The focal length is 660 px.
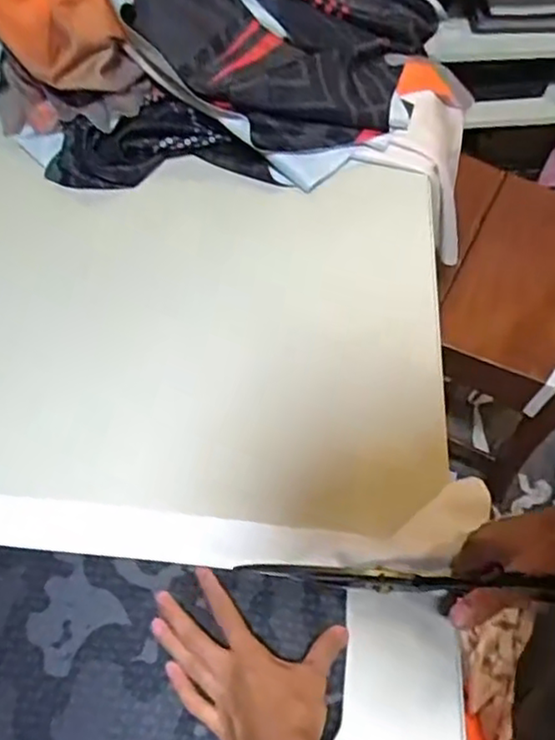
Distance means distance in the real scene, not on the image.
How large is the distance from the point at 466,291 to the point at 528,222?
0.17 m

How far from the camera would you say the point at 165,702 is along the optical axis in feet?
1.64

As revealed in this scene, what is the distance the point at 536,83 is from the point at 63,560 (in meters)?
1.37

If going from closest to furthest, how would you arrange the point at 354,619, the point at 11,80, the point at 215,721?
the point at 215,721
the point at 354,619
the point at 11,80

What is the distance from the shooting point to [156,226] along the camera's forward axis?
803 mm

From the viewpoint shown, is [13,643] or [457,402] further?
[457,402]

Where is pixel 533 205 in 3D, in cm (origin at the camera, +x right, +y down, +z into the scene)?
(43.7, -28.1, 115.1)

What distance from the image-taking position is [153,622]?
1.707 ft

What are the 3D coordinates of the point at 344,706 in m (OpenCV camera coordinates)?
(0.050, 0.253, 0.499)

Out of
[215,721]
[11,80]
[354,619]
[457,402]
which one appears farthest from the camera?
[457,402]

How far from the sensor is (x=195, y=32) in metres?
0.74

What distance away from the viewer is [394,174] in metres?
0.78

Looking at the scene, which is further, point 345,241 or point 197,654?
point 345,241

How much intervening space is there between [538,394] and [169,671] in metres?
0.71

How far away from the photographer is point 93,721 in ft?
1.62

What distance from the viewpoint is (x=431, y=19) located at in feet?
2.82

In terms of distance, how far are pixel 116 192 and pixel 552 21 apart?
1.02 meters

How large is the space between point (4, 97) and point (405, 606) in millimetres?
727

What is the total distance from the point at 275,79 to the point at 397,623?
0.57 metres

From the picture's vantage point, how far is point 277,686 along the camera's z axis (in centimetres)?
45.7

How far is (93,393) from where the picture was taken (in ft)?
2.77

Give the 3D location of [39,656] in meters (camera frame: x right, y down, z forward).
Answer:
(-0.187, 0.225, 0.516)

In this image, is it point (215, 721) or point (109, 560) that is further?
point (109, 560)
